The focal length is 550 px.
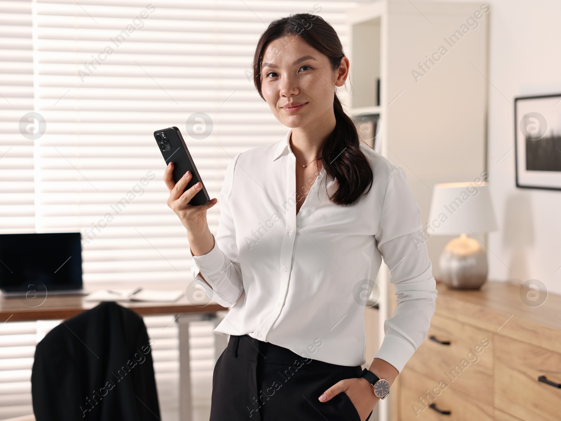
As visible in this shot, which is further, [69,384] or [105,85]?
[105,85]

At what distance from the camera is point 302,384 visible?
1.15m

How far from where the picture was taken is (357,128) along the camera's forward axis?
4.58ft

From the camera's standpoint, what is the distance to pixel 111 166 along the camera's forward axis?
10.4ft

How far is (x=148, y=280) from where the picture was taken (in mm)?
3227

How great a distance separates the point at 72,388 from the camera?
149cm

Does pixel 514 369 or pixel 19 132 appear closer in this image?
pixel 514 369

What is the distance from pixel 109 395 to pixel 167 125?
6.48 ft

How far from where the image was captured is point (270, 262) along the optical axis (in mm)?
1219

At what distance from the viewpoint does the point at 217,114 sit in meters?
3.28

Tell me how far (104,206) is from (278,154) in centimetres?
211

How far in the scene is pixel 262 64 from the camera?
1228mm

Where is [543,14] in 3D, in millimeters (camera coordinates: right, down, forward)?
(1189, -885, 2467)

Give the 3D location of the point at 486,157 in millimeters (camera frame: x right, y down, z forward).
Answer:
(1115, -286, 2959)

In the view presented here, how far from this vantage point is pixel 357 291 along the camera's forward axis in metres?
1.19

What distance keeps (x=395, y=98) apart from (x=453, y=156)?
446mm

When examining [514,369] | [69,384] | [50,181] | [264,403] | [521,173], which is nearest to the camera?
[264,403]

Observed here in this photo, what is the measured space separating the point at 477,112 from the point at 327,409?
2.23 meters

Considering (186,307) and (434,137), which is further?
(434,137)

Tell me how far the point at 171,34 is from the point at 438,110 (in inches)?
62.6

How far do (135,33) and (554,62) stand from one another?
7.26 ft

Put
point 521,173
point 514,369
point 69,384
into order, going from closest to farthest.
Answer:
point 69,384
point 514,369
point 521,173

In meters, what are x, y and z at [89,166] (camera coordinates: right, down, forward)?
(-1.09, -0.25, 3.15)
